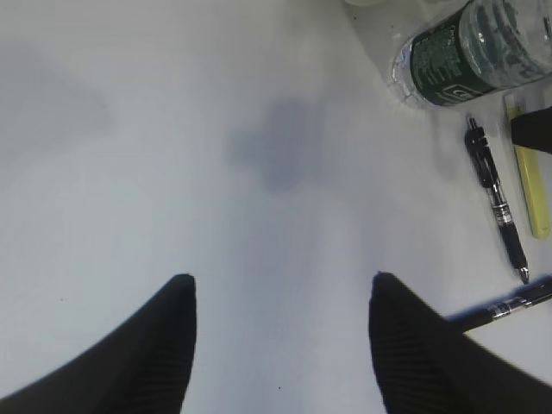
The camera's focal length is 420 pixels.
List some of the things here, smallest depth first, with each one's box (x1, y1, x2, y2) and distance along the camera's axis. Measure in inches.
clear plastic bottle: [392, 0, 552, 107], 9.4 in
black plastic part: [511, 108, 552, 154], 13.1 in
black plastic part: [449, 309, 493, 332], 13.4 in
black pen: [465, 117, 530, 284], 13.5 in
black plastic part: [499, 224, 528, 269], 14.0 in
yellow stick: [505, 94, 550, 240], 14.1 in
black pen: [449, 276, 552, 332], 14.3 in

